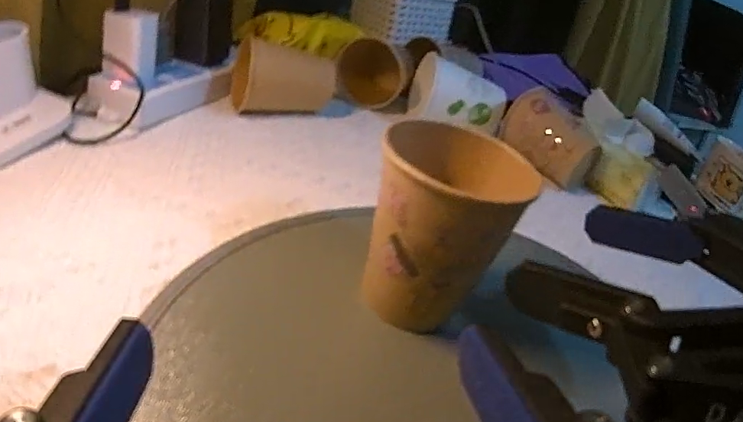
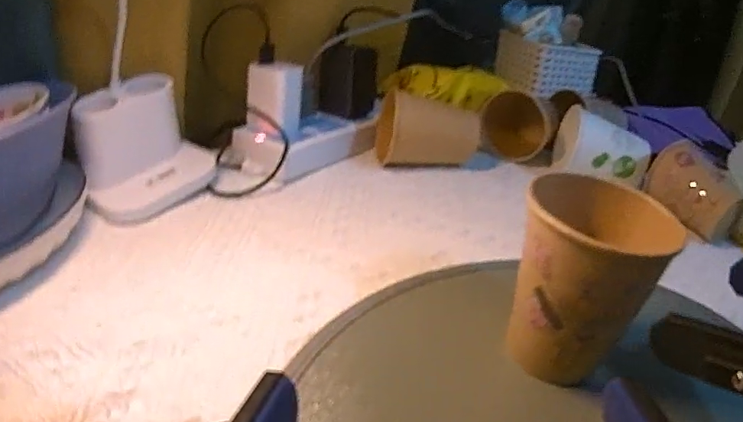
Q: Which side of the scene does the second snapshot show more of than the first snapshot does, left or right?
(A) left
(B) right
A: A
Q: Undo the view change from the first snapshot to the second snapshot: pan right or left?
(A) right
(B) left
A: A
